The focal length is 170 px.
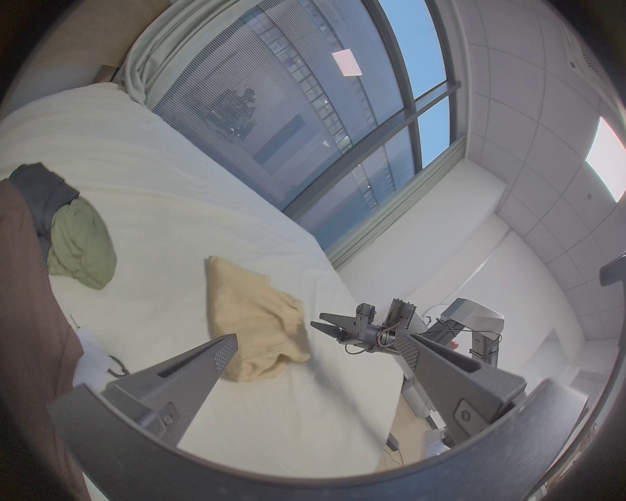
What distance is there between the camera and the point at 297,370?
1.099ft

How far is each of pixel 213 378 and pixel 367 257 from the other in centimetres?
231.8

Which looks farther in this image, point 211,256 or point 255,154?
point 255,154

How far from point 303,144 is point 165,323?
137.5 centimetres

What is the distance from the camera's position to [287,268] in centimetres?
67.9

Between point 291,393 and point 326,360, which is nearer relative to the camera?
point 291,393

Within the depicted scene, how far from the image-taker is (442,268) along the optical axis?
212.6 centimetres

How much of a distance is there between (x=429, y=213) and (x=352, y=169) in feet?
4.64

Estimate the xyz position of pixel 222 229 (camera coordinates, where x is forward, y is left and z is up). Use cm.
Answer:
(47.5, 27.2, 6.7)

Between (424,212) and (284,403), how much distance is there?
253.5cm

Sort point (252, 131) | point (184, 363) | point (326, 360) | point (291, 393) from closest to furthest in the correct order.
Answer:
point (184, 363) → point (291, 393) → point (326, 360) → point (252, 131)

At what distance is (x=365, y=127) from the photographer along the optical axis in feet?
4.18

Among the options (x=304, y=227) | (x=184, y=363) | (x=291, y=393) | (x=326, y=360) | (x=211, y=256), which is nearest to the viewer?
(x=184, y=363)

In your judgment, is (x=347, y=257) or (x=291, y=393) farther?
(x=347, y=257)

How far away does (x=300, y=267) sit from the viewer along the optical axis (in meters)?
0.81

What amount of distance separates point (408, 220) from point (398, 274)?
2.442 feet

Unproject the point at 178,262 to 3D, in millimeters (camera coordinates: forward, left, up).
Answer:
(273, 258, -21)

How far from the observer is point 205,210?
453 mm

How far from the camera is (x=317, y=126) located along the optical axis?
1119mm

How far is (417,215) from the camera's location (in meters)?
2.07

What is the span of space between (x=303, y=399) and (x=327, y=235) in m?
1.77

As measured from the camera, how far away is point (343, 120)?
115.7 centimetres

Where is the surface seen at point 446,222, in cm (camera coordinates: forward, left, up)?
(192.3, -183.0, 39.0)
